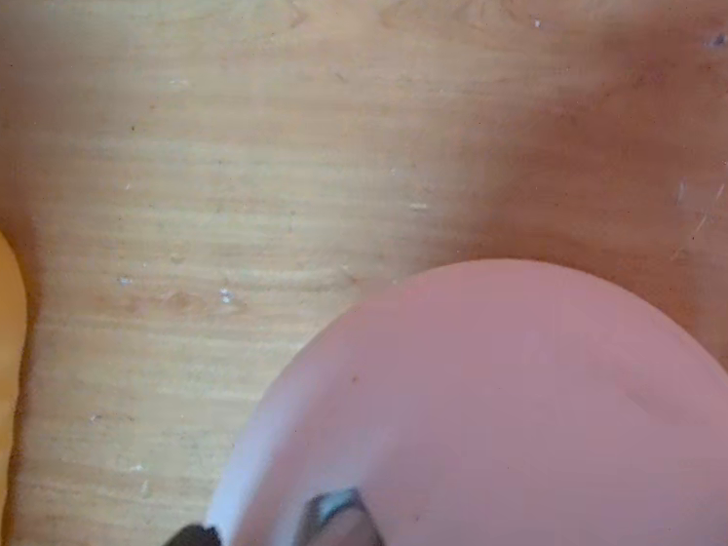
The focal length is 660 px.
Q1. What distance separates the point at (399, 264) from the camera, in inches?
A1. Approximately 8.3 in.

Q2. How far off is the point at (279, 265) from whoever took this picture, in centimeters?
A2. Approximately 22.6 cm.

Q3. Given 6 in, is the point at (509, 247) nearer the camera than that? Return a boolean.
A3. false

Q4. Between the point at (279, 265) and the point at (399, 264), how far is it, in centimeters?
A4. Just about 4.1 cm.

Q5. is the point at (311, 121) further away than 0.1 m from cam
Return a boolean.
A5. true

